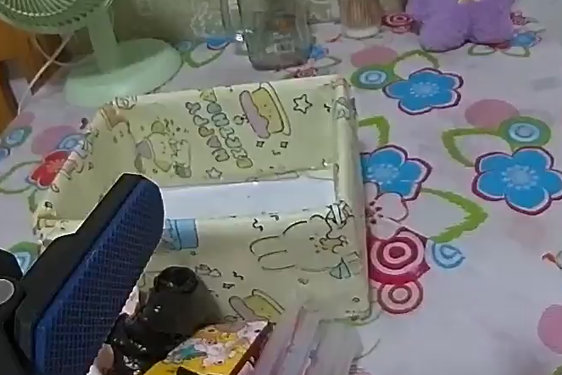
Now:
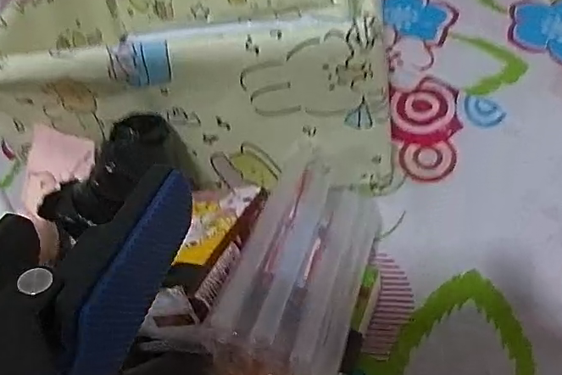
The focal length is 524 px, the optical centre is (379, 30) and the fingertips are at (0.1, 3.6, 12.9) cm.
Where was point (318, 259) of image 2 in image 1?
[309, 372]
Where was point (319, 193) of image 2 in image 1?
[310, 325]
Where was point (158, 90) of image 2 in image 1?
[189, 252]
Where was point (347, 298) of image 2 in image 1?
out of view
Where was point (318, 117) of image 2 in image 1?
[309, 272]
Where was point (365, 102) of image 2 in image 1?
[344, 261]
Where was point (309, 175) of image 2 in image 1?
[304, 312]
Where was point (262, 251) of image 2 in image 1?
[268, 367]
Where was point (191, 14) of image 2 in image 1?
[206, 175]
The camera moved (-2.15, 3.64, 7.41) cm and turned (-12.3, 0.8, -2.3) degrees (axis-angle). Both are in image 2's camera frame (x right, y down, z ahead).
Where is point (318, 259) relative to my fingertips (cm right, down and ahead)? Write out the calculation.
In image 1: (309, 372)
Lens distortion: too large to triangulate
Estimated depth ≈ 17.7 cm
Right of the camera ≈ -2.2 cm
Down from the camera ≈ 8.3 cm
From the fingertips = (right, down, depth) − fingertips = (-2.2, 8.3, 17.7) − (0.1, 3.6, 12.9) = (-2.3, 4.7, 4.8) cm
Between the fingers? no
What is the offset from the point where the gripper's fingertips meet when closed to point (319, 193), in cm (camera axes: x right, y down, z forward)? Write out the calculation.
In image 1: (310, 325)
Lens distortion: too large to triangulate
Estimated depth ≈ 21.4 cm
Right of the camera ≈ -2.6 cm
Down from the camera ≈ 6.9 cm
From the fingertips = (right, down, depth) − fingertips = (-2.6, 6.9, 21.4) − (0.1, 3.6, 12.9) = (-2.7, 3.3, 8.5) cm
Between the fingers? no
